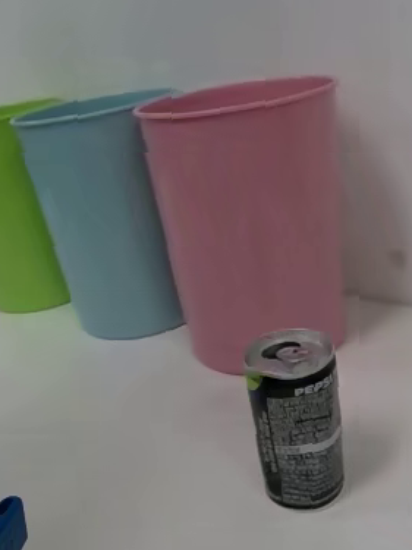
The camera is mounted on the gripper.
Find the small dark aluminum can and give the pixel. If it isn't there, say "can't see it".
column 296, row 421
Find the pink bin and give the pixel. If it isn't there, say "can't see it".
column 254, row 214
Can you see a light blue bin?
Yep.
